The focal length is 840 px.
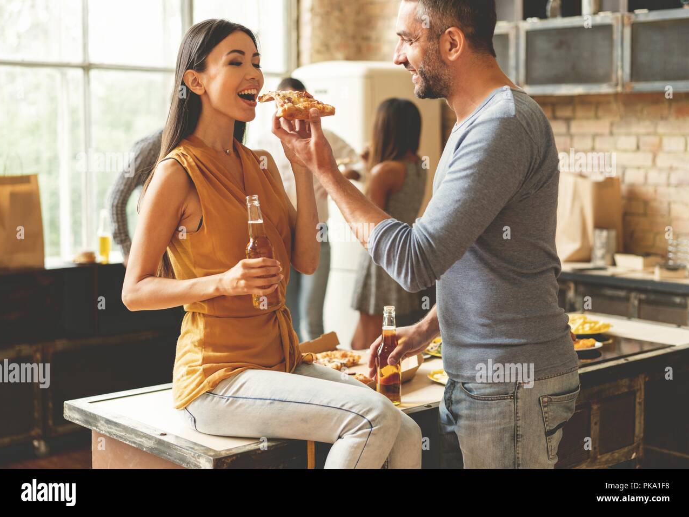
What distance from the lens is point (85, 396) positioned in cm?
441

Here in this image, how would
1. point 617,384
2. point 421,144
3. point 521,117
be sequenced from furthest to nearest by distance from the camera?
1. point 421,144
2. point 617,384
3. point 521,117

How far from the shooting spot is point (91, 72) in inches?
211

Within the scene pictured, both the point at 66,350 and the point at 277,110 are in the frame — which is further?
the point at 66,350

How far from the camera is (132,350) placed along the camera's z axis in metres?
4.51

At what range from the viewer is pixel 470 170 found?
1.76m

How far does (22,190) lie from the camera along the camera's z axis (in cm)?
396

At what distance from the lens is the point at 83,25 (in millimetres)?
5263

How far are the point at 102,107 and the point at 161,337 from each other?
5.65ft

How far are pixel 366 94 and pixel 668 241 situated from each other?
2190mm

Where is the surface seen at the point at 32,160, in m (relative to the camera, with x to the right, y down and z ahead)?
(-1.89, -0.59, 5.12)

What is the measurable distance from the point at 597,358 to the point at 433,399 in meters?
0.70

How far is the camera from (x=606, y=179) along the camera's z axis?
5.15 m

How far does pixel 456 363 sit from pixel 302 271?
52 centimetres

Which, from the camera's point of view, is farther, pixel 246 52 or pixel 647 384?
pixel 647 384

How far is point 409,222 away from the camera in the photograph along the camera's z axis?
441 cm

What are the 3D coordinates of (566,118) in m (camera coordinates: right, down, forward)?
(1.49, -0.94, 5.65)

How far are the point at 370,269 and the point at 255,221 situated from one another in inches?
102

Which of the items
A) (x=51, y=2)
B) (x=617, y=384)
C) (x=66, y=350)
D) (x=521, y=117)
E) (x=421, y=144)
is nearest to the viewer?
(x=521, y=117)

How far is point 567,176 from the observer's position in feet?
17.0

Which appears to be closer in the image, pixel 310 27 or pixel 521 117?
pixel 521 117

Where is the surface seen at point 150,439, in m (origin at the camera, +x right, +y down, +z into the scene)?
(-0.45, 0.42, 1.98)

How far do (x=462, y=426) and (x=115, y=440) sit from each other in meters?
0.88
